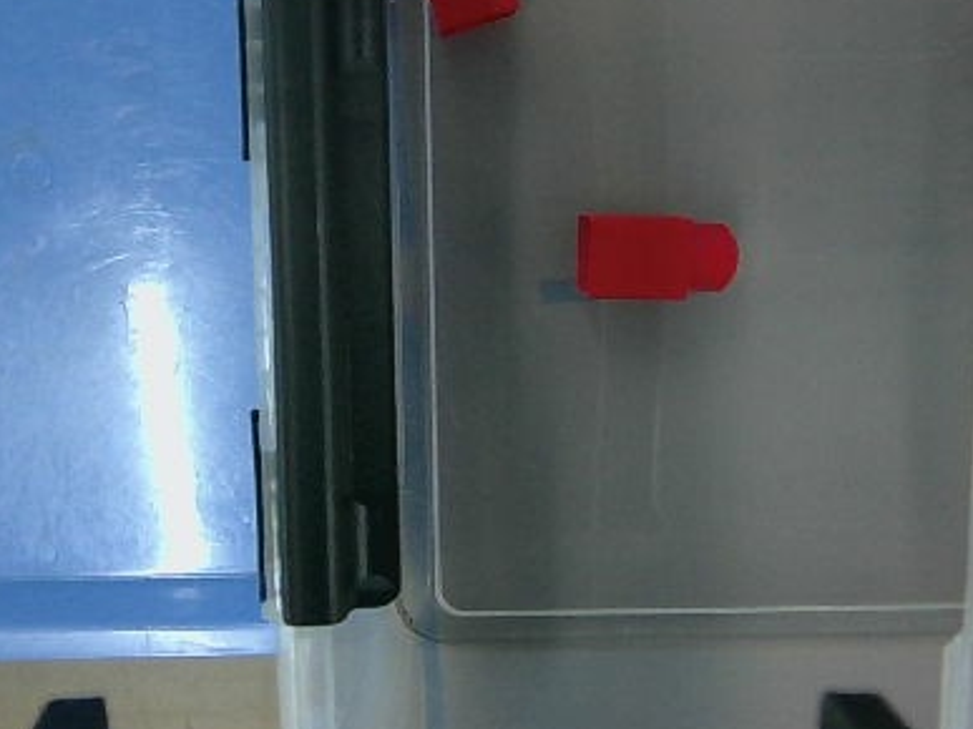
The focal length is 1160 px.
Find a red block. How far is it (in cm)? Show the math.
Pixel: (634, 257)
Opposite edges: (580, 255), (738, 260)
Size in the image = sqrt((738 - 580)^2 + (260 - 255)^2) = 158 px
True size ≈ 6.2 cm
Distance from the camera = focal length * true size / size in the image = 1160 * 6.2 / 158 = 45.5 cm
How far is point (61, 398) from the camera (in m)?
0.483
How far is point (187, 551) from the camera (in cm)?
48.9
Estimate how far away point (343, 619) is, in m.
0.316
